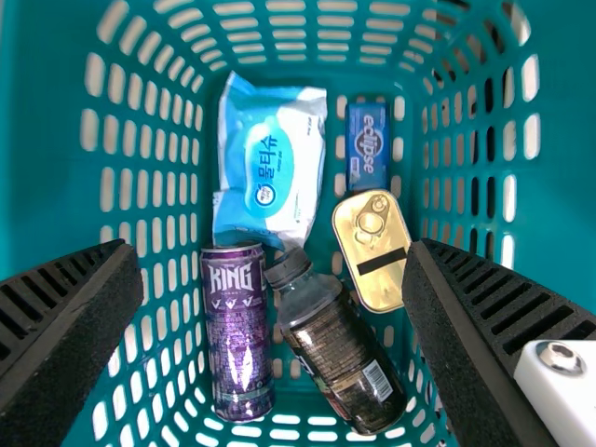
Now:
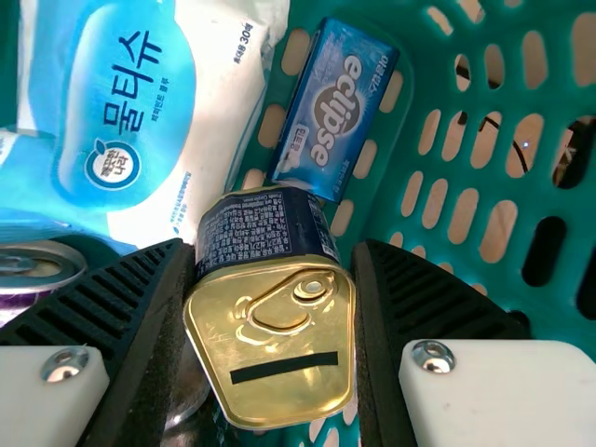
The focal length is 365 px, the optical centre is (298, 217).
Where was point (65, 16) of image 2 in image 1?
[239, 138]
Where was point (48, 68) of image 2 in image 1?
[234, 160]
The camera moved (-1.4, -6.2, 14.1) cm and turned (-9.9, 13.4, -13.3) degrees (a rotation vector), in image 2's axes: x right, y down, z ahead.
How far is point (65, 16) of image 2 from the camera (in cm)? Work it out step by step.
Match in image 1: (239, 138)
Lens distortion: small
Corrected for the turn = (239, 138) rotated by (9.9, -13.4, 13.3) degrees = (171, 37)
Disparity in x = 171 - 65 = 106 px
Pixels from centre = 171 - 298 = -127 px
Depth = (focal length * move right - pixels from centre * move ahead) / disparity = (365 * (-1.4) - (-127) * 14.1) / 106 = (-511 - (-1790.7)) / 106 = 1279.7 / 106 = 12.1 cm
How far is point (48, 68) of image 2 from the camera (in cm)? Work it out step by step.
Match in image 1: (234, 160)
Lens distortion: small
Corrected for the turn = (234, 160) rotated by (9.9, -13.4, 13.3) degrees = (161, 61)
Disparity in x = 161 - 48 = 113 px
Pixels from centre = 161 - 298 = -137 px
Depth = (focal length * move right - pixels from centre * move ahead) / disparity = (365 * (-1.4) - (-137) * 14.1) / 113 = (-511 - (-1931.7)) / 113 = 1420.7 / 113 = 12.6 cm
